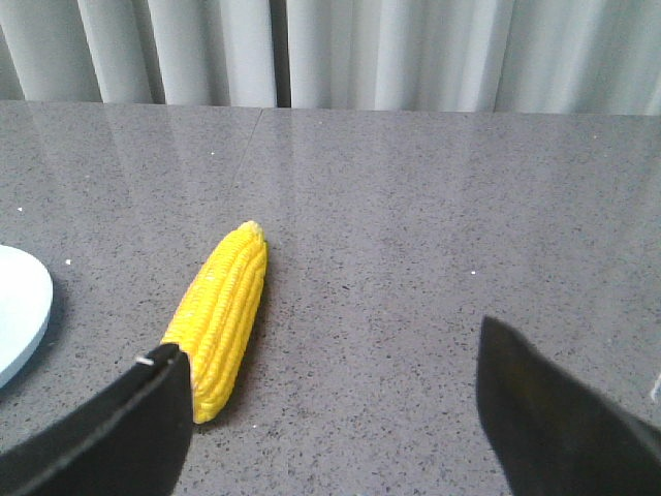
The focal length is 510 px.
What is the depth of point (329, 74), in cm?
68.2
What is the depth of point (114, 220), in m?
0.477
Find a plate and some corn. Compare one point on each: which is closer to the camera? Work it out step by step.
Plate: at (26, 284), depth ≈ 38.3 cm
Corn: at (210, 328), depth ≈ 30.5 cm
Compare the depths: 30.5 < 38.3
Closer to the camera: corn
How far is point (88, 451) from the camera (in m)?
0.073
